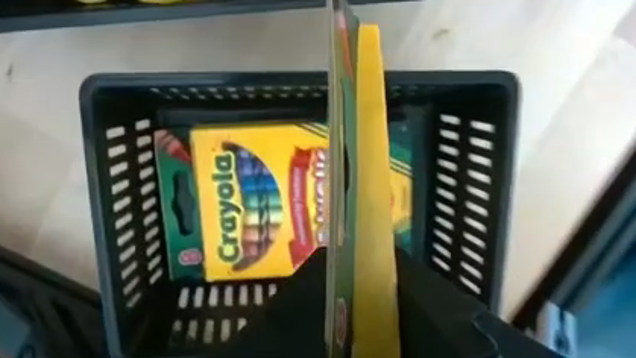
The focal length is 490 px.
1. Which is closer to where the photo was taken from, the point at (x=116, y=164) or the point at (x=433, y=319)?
The point at (x=433, y=319).
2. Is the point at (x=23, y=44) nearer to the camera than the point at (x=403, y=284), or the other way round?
The point at (x=403, y=284).
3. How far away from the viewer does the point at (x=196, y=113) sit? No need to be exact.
~21 cm.
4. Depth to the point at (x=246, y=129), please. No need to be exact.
~21 cm.
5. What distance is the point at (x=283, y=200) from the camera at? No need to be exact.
~23 cm.
